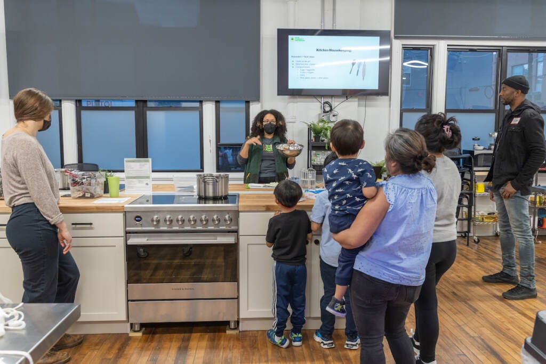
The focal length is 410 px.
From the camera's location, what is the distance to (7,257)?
253 centimetres

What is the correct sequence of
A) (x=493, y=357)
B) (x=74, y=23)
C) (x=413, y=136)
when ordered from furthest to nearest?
(x=74, y=23), (x=493, y=357), (x=413, y=136)

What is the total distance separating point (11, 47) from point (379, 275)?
5100 mm

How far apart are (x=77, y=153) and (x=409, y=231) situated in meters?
4.74

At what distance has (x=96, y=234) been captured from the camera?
8.38ft

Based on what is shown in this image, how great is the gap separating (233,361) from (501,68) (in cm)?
510

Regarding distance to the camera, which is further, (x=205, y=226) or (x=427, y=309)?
(x=205, y=226)

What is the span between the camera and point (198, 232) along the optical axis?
256cm

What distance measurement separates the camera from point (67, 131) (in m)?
5.09

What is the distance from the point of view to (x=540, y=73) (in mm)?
5641

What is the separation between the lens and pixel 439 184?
1.86m

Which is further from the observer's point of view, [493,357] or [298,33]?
[298,33]

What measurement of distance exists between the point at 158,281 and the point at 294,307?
34.0 inches

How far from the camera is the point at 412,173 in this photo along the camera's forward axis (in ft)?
5.00

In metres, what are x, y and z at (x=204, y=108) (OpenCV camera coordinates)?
(-0.85, -0.91, 5.13)

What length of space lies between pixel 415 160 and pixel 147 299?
1905 mm

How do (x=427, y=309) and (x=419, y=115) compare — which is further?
(x=419, y=115)

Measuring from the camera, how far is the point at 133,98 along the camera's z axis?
497 cm

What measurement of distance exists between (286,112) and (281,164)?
1710 mm

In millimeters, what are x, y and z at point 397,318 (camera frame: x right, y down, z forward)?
(490, 537, 1630)

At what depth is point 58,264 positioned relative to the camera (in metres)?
2.31

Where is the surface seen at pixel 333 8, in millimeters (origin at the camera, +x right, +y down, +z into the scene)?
(728, -2085, 4984)

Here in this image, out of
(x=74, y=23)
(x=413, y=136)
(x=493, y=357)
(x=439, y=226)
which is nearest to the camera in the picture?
(x=413, y=136)
